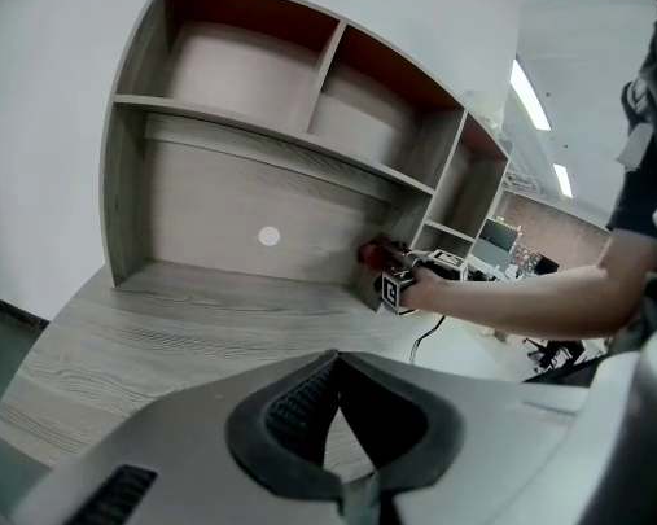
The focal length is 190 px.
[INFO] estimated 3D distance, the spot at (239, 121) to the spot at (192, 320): 338 mm
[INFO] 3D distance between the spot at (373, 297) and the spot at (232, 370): 399 mm
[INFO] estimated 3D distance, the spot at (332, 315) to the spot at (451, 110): 568 mm
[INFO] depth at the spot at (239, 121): 234 mm
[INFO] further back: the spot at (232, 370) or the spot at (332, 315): the spot at (332, 315)
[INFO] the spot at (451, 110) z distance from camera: 335 mm
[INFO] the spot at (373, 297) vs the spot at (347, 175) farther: the spot at (373, 297)
